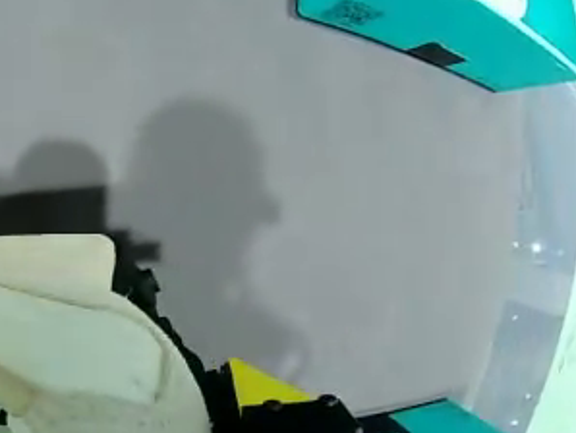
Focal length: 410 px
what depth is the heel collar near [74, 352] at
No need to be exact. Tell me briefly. It's roughly 7 centimeters from the lens.
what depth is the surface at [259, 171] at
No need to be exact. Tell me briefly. It's roughly 34 centimeters from the lens.
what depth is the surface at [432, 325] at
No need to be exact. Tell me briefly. It's roughly 45 centimeters from the lens.
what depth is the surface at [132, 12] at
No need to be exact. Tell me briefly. It's roughly 29 centimeters from the lens.
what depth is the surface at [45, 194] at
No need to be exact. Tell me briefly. It's roughly 27 centimeters from the lens.
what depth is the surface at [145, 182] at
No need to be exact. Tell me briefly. It's roughly 30 centimeters from the lens.
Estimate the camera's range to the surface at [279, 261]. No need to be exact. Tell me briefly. 36 centimeters, roughly.
